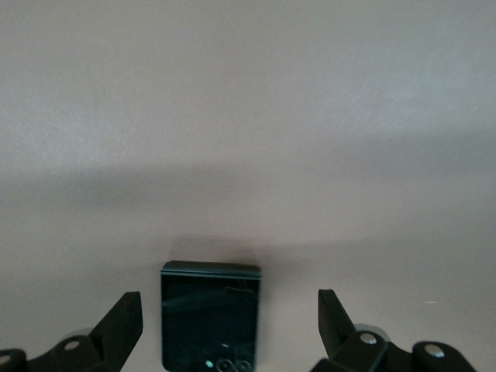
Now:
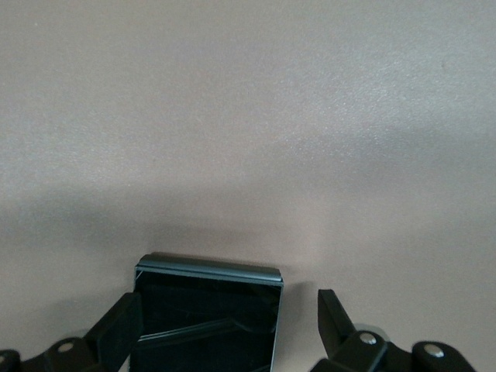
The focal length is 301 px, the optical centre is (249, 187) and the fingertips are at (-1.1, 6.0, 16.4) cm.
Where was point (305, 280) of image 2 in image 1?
[301, 273]
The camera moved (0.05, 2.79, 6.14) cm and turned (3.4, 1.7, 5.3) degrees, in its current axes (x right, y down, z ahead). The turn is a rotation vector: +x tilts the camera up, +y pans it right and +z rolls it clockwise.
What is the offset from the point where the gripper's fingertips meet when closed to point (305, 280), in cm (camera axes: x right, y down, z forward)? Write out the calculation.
Match in image 1: (301, 273)
Lens distortion: small
Corrected for the turn = (301, 273) rotated by (-3.4, -1.7, -5.3) degrees = (301, 287)
Parallax in y = 287 - 280 = 7 px, too small to triangulate
Depth ≈ 15.8 cm
Right of the camera = (x - centre x) * depth / focal length = (305 - 249) * 15.8 / 301 = 2.9 cm
Down from the camera = (y - centre y) * depth / focal length = (280 - 187) * 15.8 / 301 = 4.9 cm
Offset = (right, down, depth) - fingertips = (2.9, 4.9, 15.8) - (-1.1, 6.0, 16.4) = (4.0, -1.1, -0.6) cm
Between the fingers? maybe
